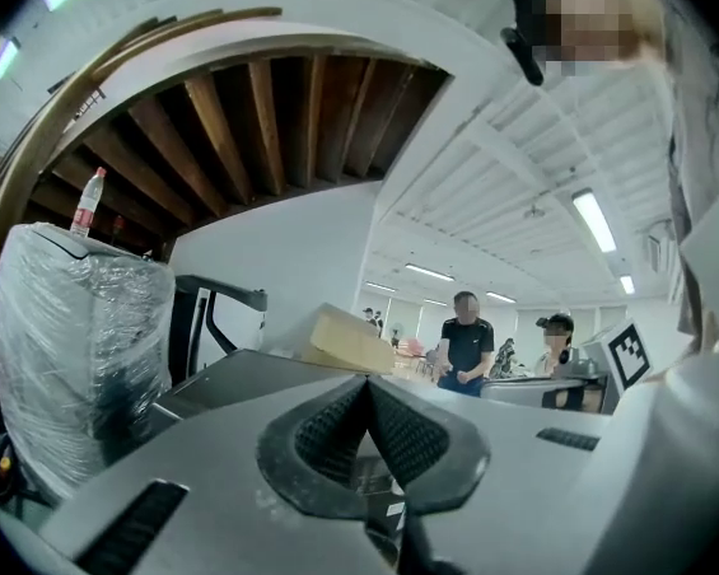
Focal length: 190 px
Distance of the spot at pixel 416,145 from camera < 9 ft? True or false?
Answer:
True.
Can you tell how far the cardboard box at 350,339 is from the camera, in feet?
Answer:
3.7 ft.
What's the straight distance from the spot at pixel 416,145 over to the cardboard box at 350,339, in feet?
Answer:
4.7 ft.
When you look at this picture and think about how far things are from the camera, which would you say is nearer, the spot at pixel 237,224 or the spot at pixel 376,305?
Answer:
The spot at pixel 237,224.
